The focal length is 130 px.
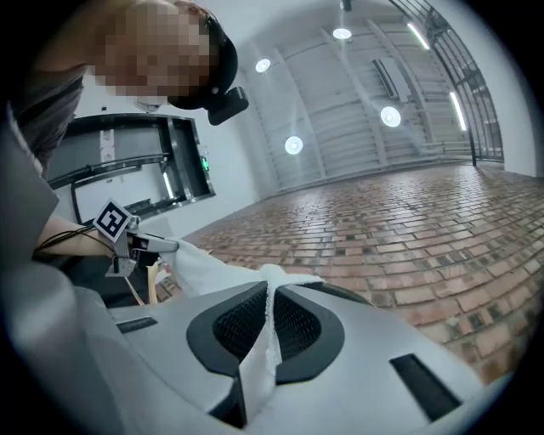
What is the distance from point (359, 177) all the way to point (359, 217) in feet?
9.194

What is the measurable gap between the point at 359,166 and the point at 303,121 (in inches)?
90.14

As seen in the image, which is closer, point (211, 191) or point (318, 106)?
point (211, 191)

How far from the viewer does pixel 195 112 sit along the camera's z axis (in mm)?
2327

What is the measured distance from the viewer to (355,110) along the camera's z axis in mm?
2818

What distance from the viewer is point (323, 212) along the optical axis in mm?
1073

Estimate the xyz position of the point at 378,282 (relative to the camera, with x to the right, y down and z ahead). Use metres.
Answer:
(0.316, 0.198, 0.295)

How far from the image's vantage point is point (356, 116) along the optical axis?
2879 millimetres

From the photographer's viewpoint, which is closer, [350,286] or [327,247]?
[350,286]

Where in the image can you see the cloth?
(264, 340)

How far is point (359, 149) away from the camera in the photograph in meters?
3.195

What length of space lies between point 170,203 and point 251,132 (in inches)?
142.71

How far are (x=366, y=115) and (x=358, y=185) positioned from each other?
3.055 meters

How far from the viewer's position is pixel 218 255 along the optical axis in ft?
2.768

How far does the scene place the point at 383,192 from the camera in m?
1.070

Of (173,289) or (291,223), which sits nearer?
(173,289)

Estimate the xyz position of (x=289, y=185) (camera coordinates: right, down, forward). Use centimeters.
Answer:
(58.2, -109.2, 443.2)

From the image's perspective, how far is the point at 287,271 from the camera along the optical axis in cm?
50.0
